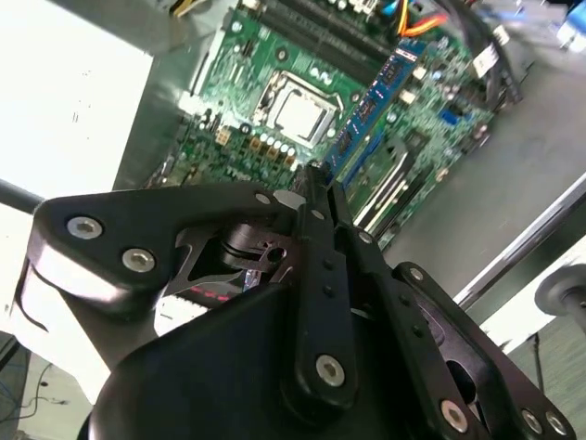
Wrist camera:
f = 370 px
I want the one farther from the camera, the spot at pixel (468, 178) or the spot at pixel (269, 428).
The spot at pixel (468, 178).
Of the spot at pixel (512, 411) and the spot at pixel (13, 419), which one is farther from the camera?
The spot at pixel (13, 419).
Which object has the greater depth, the spot at pixel (54, 55) or the spot at pixel (343, 319)?
The spot at pixel (54, 55).
Quick one: depth of the spot at pixel (202, 369)?
6 cm.
What's the straight distance from the spot at pixel (54, 55) over to the spot at pixel (13, 419)?
250 cm.
How far apart are the spot at pixel (269, 428) and the spot at pixel (468, 178) in real space, point to point?
33 cm.
